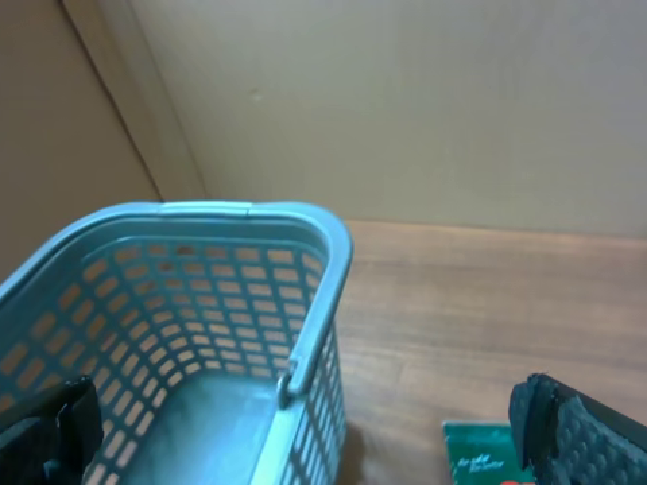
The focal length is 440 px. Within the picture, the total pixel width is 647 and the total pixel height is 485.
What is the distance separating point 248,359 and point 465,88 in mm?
446

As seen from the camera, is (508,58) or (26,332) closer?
(26,332)

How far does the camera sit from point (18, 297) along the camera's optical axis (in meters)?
0.337

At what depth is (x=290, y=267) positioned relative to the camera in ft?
1.301

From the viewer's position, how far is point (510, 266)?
652 mm

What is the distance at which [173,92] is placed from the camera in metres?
0.759

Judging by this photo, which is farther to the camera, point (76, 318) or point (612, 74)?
point (612, 74)

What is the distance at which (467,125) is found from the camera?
2.018ft

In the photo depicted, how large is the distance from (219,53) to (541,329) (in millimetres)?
608

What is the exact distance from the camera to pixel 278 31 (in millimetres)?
618

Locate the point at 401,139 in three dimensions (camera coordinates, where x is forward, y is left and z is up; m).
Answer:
(0.666, -0.117, 0.156)

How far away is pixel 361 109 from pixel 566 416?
619mm

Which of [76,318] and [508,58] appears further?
[508,58]

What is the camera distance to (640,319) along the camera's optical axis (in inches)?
21.29

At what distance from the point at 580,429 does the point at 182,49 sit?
757 millimetres

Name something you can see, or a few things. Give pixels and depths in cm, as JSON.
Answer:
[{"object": "basket", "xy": [204, 221], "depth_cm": 39.0}]

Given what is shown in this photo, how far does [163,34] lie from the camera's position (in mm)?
688

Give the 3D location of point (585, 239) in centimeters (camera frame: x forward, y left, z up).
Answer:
(66.0, -39.2, 0.5)
